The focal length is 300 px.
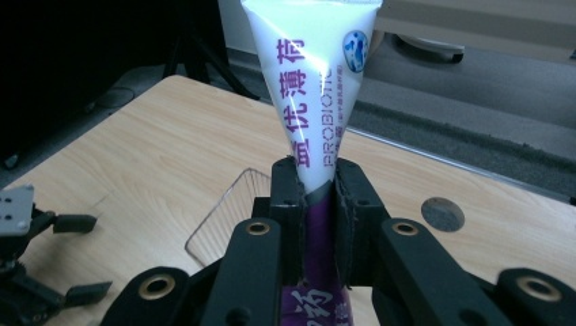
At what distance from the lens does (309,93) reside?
8.0 centimetres

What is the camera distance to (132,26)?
146.7 centimetres

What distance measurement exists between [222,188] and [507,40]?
119.7 cm

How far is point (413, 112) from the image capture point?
1.377 meters

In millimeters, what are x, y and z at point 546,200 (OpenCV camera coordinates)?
(322, 47, 364)

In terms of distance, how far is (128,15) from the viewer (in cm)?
142.2

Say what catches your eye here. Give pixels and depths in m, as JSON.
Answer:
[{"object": "white-and-purple toothpaste tube", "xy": [309, 102], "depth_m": 0.081}]

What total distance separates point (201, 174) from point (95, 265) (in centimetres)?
16.5

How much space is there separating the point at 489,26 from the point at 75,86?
176.2cm

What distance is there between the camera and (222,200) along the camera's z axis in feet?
1.250

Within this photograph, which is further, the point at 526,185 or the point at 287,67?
the point at 526,185

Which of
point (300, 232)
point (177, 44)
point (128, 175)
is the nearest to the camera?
point (300, 232)

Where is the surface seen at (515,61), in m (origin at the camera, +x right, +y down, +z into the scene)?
(1.243, -0.550, 1.596)

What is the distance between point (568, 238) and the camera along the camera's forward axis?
330 millimetres

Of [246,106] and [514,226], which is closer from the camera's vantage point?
[514,226]

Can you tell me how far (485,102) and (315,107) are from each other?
1.623 metres

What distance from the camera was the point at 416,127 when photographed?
1329 millimetres

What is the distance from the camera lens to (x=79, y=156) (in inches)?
18.16
